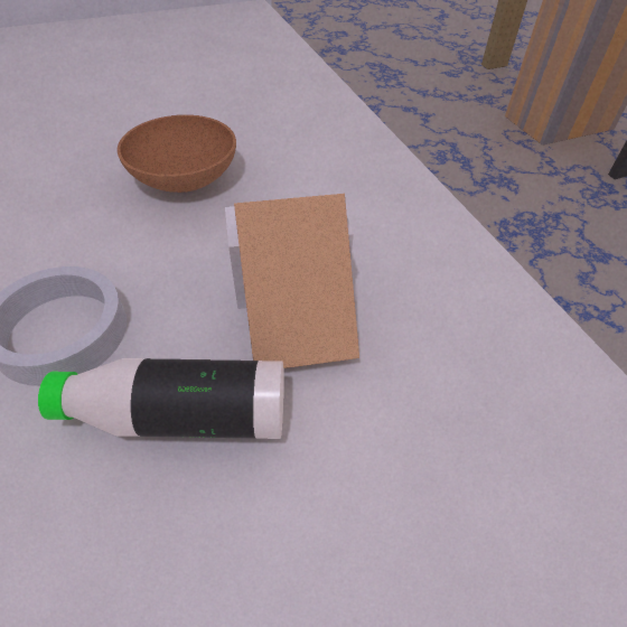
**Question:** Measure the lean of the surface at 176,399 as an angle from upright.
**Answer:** 57 degrees.

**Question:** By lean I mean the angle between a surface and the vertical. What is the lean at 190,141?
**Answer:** 43 degrees.

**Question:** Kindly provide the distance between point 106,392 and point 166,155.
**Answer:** 0.314 m.

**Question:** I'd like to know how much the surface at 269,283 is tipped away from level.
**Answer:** 49 degrees.

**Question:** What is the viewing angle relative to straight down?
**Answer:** 41 degrees.

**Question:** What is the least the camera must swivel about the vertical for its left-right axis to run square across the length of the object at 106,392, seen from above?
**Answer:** 89 degrees.

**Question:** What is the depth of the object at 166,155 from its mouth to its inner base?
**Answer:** 0.037 m.

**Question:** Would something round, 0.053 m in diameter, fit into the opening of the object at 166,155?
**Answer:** Yep.

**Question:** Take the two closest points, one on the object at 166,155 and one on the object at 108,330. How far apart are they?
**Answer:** 0.109 m.

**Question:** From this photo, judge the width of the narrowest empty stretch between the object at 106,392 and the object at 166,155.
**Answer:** 0.193 m.

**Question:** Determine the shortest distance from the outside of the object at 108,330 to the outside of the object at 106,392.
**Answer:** 0.013 m.

